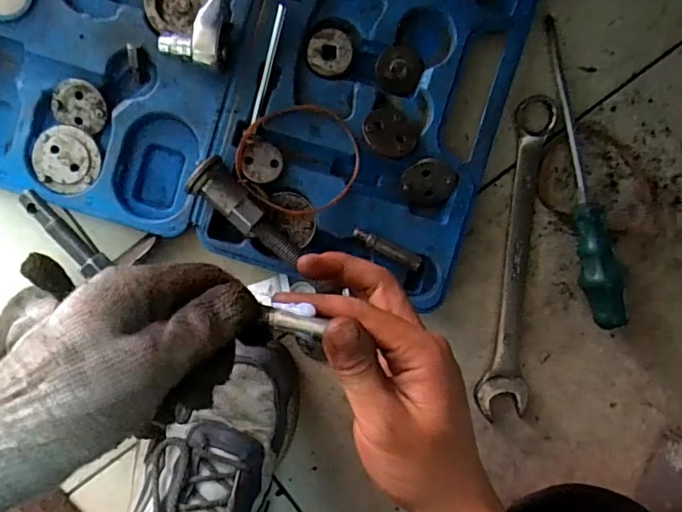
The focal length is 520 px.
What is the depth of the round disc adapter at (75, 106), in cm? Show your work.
Edge pixels: (84, 80), (84, 131)
Physical size parallel to the image plane ≈ 3.9 cm
Apparent size = 131 - 80 = 51 px
Depth = focal length × physical size / apparent size = 520 × 3.9 / 51 = 39.8 cm
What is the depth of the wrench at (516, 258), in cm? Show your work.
Edge pixels: (526, 97), (490, 421)
Physical size parallel to the image plane ≈ 26.3 cm
Apparent size = √((526 - 490)² + (421 - 97)²) = 326 px
Depth = focal length × physical size / apparent size = 520 × 26.3 / 326 = 42.0 cm
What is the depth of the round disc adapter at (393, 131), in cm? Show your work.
Edge pixels: (368, 114), (411, 152)
Physical size parallel to the image plane ≈ 4.2 cm
Apparent size = √((411 - 368)² + (152 - 114)²) = 57 px
Depth = focal length × physical size / apparent size = 520 × 4.2 / 57 = 38.3 cm
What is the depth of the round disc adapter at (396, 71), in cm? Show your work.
Edge pixels: (399, 45), (399, 96)
Physical size parallel to the image plane ≈ 3.8 cm
Apparent size = 96 - 45 = 51 px
Depth = focal length × physical size / apparent size = 520 × 3.8 / 51 = 38.7 cm
